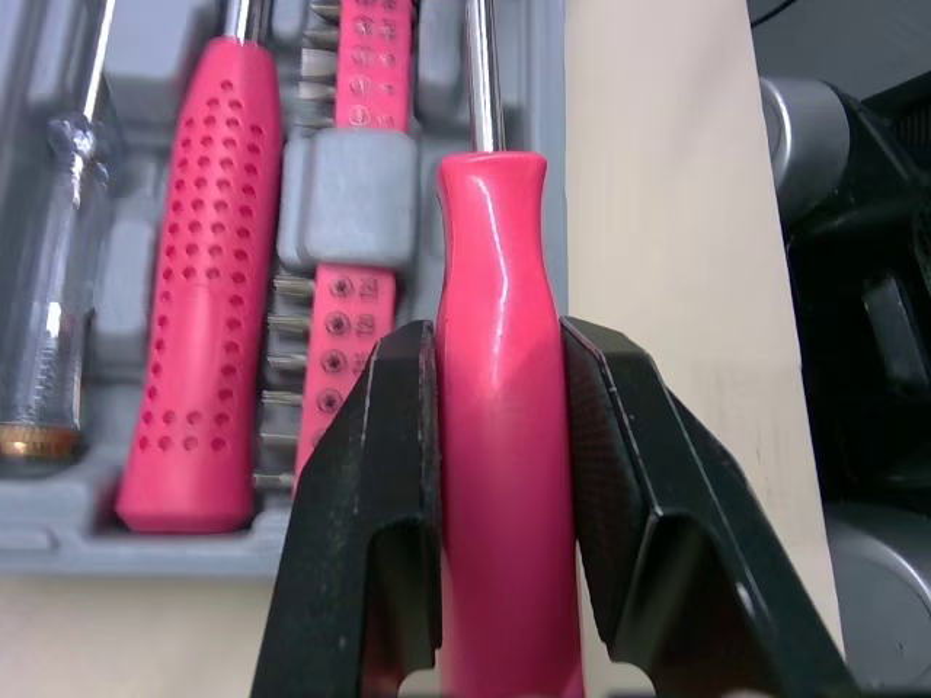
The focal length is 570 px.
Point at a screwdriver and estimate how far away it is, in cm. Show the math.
Location: (496, 247)
Edge pixels: (435, 350), (562, 348)
Span in pixels = sqrt((562 - 435)^2 + (350 - 348)^2) = 127 px
Actual span: about 1.9 cm
Depth = focal length * actual span / span in pixels = 570 * 1.9 / 127 = 8.5 cm
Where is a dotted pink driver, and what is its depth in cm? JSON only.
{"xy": [197, 291], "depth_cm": 10.8}
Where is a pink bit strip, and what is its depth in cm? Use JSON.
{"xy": [351, 307], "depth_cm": 11.1}
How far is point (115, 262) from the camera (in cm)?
11.6
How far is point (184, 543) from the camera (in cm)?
10.1
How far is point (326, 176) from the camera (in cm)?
11.4
